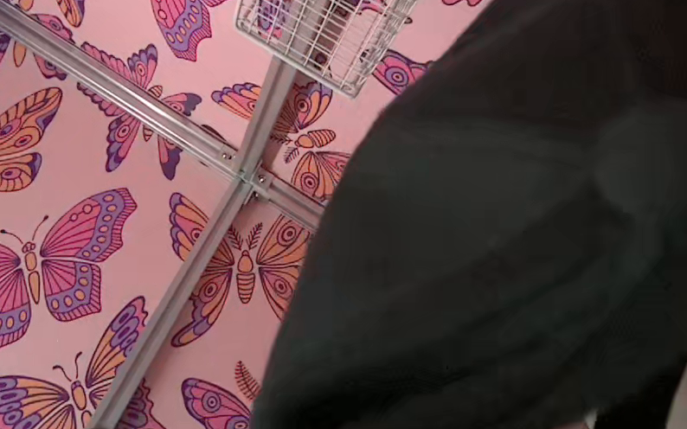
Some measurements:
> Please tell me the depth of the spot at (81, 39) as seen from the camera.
It's 80.6 cm away.
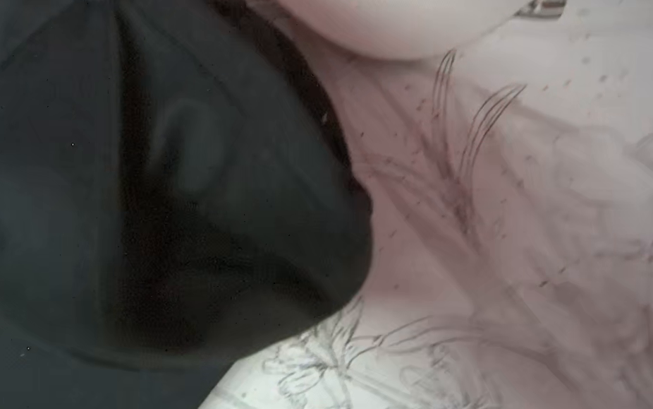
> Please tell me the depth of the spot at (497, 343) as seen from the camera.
It's 21.0 cm away.
